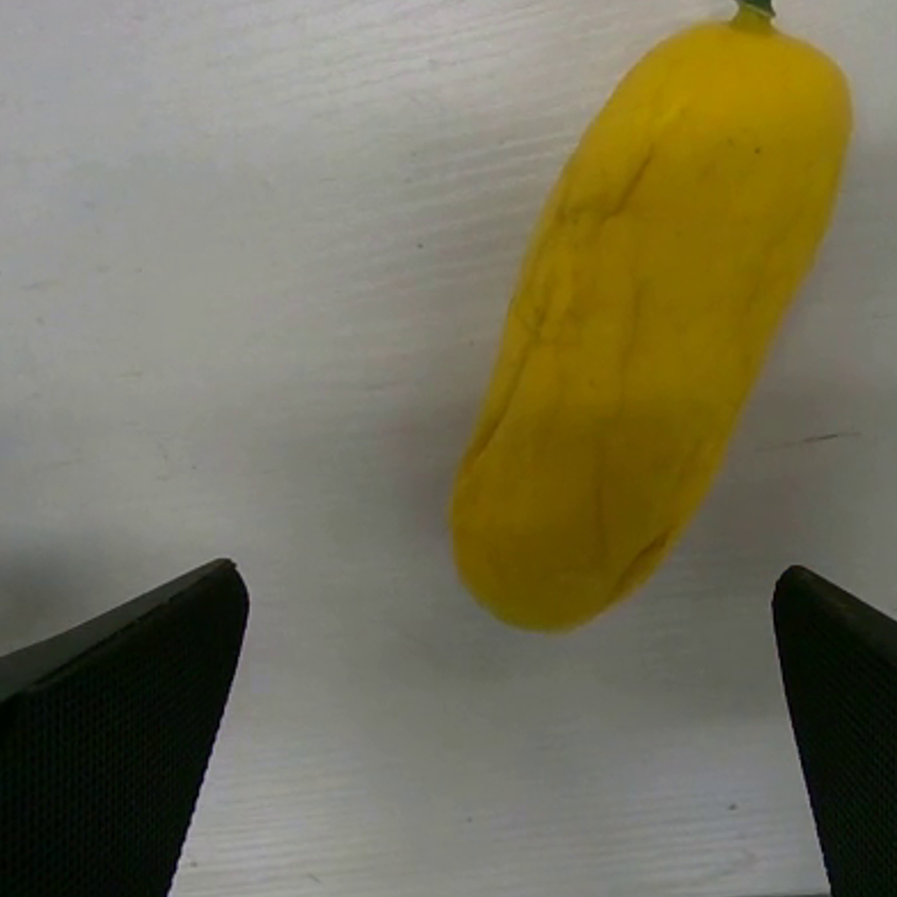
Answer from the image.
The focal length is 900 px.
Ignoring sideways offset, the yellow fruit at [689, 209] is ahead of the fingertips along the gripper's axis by 0.04m.
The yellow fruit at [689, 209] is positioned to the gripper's right.
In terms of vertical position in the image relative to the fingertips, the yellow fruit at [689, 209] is further up.
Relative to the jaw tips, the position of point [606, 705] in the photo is lower.
